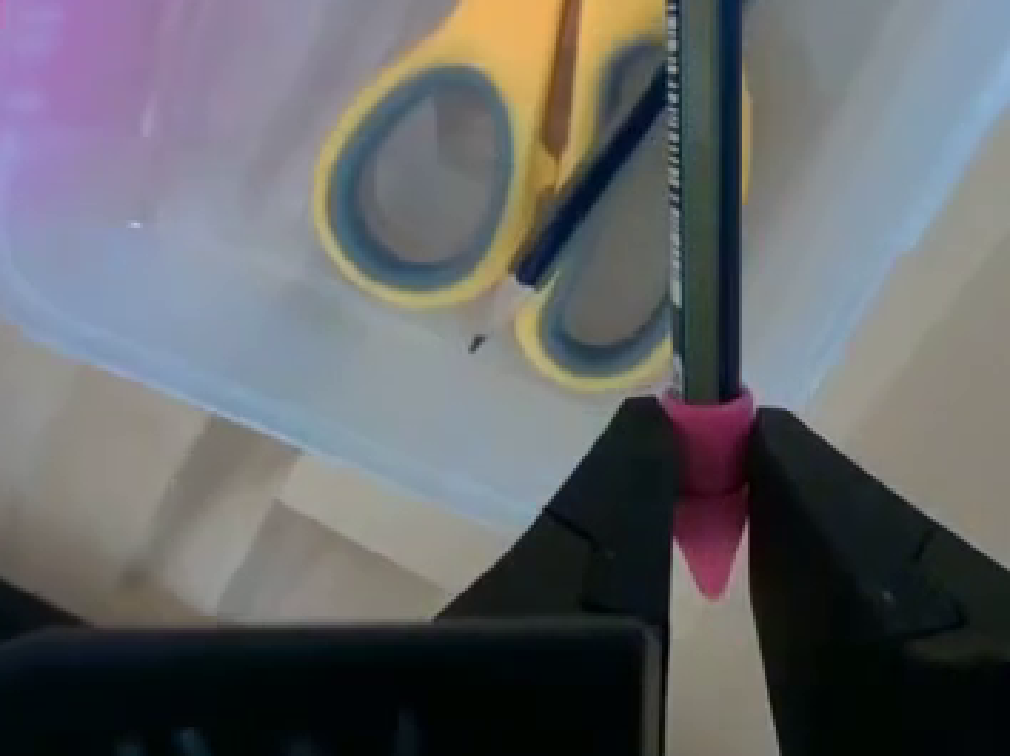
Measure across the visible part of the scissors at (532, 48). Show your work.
Physical size ≈ 3.3 cm
Edge pixels: (457, 6), (628, 103)
Apparent size = √((628 − 457)² + (103 − 6)²) = 197 px
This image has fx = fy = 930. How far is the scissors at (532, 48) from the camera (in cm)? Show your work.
Depth = focal length × physical size ÷ apparent size = 930 × 3.3 ÷ 197 = 15.6 cm
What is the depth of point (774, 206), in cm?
17.4
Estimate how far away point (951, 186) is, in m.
0.17
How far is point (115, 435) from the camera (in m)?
0.20
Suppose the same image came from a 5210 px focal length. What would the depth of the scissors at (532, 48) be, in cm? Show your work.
Depth = focal length × physical size ÷ apparent size = 5210 × 3.3 ÷ 197 = 87.3 cm
